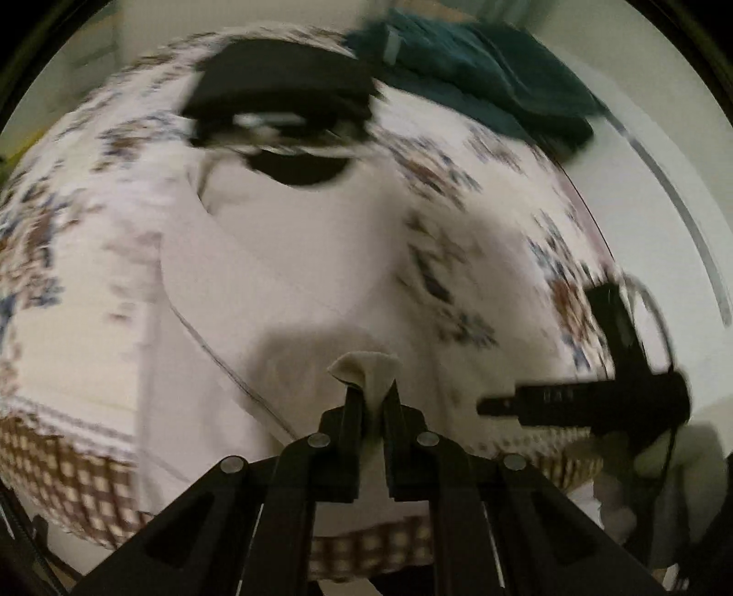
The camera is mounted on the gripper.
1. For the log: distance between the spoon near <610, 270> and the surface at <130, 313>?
I can't answer that: there isn't a spoon in the photo.
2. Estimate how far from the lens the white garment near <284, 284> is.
about 28.2 cm
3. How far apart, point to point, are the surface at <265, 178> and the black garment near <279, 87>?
about 13.1 cm
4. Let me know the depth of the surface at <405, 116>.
about 50.4 cm
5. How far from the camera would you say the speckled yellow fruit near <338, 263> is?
I can't answer that: there isn't a speckled yellow fruit in the photo.
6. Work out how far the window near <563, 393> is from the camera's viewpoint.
I can't spot any window.
